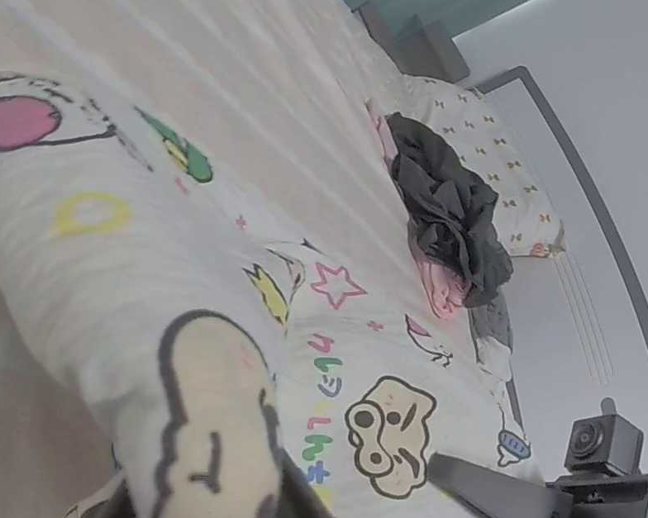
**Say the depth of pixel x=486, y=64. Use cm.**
165.3 cm.

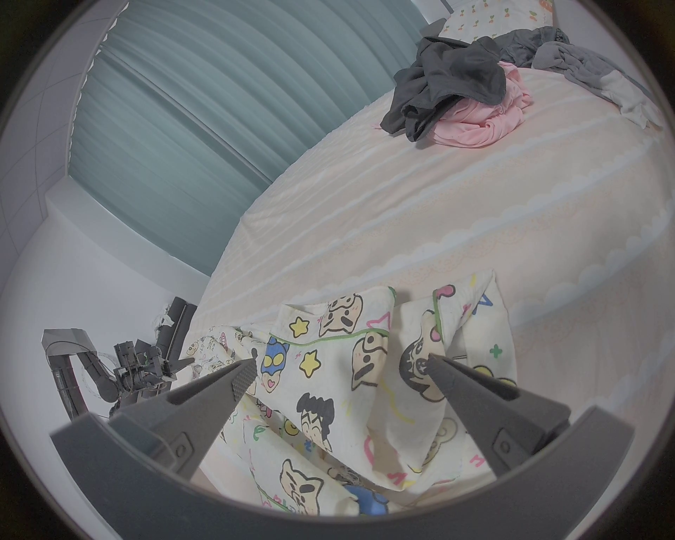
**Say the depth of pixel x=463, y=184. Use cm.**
16.1 cm.

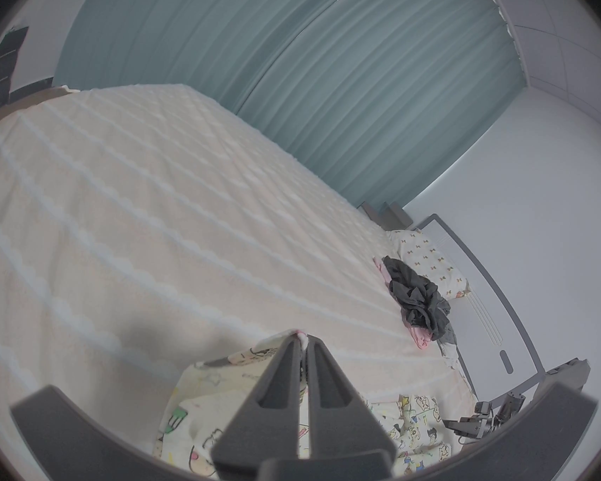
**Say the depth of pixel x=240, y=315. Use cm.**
21.7 cm.

